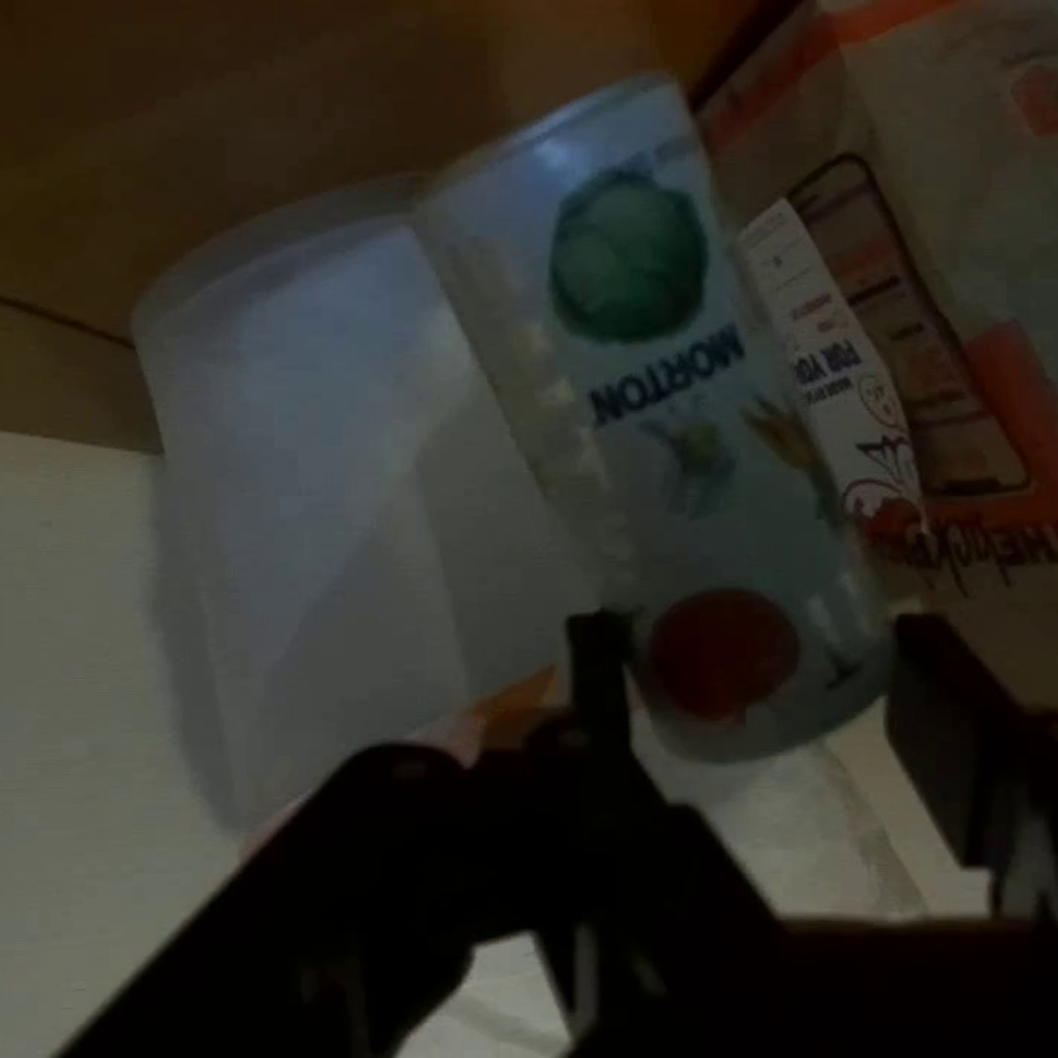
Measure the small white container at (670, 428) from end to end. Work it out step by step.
True span ≈ 9.2 cm
Edges: (530, 126), (814, 739)
Span in pixels = √((814 − 530)² + (739 − 126)²) = 676 px
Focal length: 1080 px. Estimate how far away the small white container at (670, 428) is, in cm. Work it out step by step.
Distance from the camera = focal length × true span / span in pixels = 1080 × 9.2 / 676 = 14.7 cm
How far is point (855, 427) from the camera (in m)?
0.370
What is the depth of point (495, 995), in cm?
30.9
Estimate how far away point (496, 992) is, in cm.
30.9
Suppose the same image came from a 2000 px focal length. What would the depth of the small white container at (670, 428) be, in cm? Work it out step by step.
Distance from the camera = focal length × true span / span in pixels = 2000 × 9.2 / 676 = 27.2 cm
